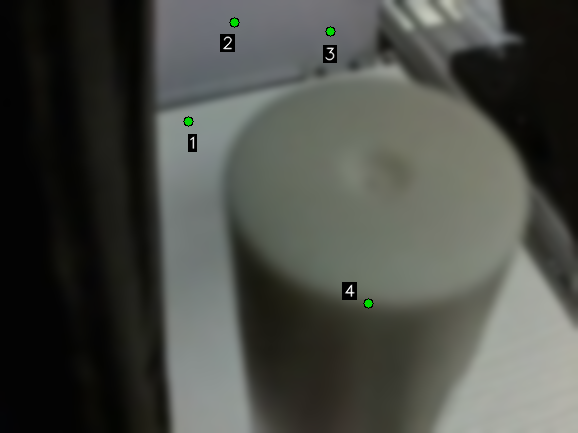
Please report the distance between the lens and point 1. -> The camera is 47.7 centimetres from point 1.
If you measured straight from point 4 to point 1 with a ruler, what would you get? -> Around 45.4 centimetres, point to point.
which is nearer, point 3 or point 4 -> Going with point 4.
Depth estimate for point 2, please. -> Depth: 50.3 centimetres.
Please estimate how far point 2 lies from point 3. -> Around 8.5 centimetres.
